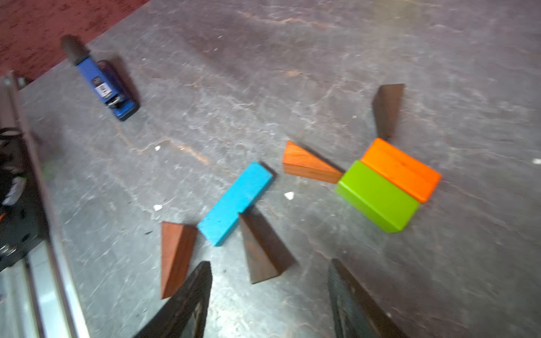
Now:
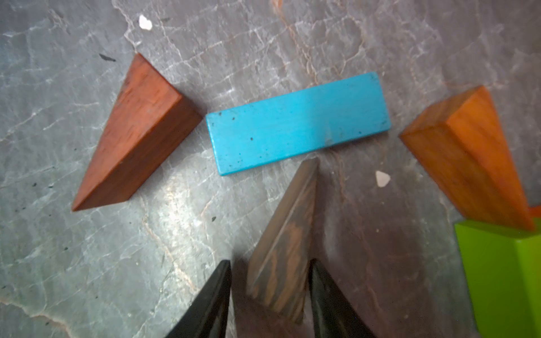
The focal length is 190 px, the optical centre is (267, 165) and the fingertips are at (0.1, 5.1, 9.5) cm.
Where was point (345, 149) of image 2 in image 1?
[264, 195]
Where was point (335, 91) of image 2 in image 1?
[243, 178]
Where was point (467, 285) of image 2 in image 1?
[362, 213]
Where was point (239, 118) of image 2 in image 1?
[211, 217]
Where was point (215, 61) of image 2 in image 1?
[192, 201]
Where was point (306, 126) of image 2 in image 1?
[238, 199]
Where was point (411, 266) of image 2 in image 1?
[329, 224]
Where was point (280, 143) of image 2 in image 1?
[232, 214]
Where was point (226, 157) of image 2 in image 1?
[213, 236]
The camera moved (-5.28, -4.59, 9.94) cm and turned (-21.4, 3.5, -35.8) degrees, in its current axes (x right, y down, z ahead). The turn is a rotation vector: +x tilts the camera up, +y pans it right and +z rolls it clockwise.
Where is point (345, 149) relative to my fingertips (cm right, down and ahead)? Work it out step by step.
In image 1: (264, 195)
Lens distortion: small
Corrected for the turn = (264, 195) rotated by (21.4, -3.5, 35.8) degrees = (258, 116)
Disparity in x = 258 - 345 = -87 px
Pixels from centre = 258 - 267 = -9 px
Depth = (focal length · move right - pixels from centre · move ahead) / disparity = (190 · (-5.28) - (-9) · 9.94) / (-87) = (-1003.2 - (-89.46)) / (-87) = -913.74 / (-87) = 10.5 cm
Right of the camera = (x - centre x) · depth / focal length = (345 - 267) · 10.5 / 190 = 4.3 cm
Down from the camera = (y - centre y) · depth / focal length = (149 - 165) · 10.5 / 190 = -0.9 cm
From the fingertips = (right, down, depth) - fingertips = (4.3, -0.9, 10.5) - (0.1, 5.1, 9.5) = (4.2, -6.0, 1.0) cm
If I closed now, would that point be between the fingertips? no
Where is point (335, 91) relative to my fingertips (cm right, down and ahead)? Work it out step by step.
In image 1: (243, 178)
Lens distortion: small
Corrected for the turn = (243, 178) rotated by (21.4, -3.5, 35.8) degrees = (249, 88)
Disparity in x = 249 - 335 = -86 px
Pixels from centre = 249 - 267 = -18 px
Depth = (focal length · move right - pixels from centre · move ahead) / disparity = (190 · (-5.28) - (-18) · 9.94) / (-86) = (-1003.2 - (-178.92)) / (-86) = -824.28 / (-86) = 9.6 cm
Right of the camera ≈ 3.4 cm
Down from the camera ≈ -3.5 cm
From the fingertips = (right, down, depth) - fingertips = (3.4, -3.5, 9.6) - (0.1, 5.1, 9.5) = (3.3, -8.6, 0.1) cm
If I closed now, would that point be between the fingertips? no
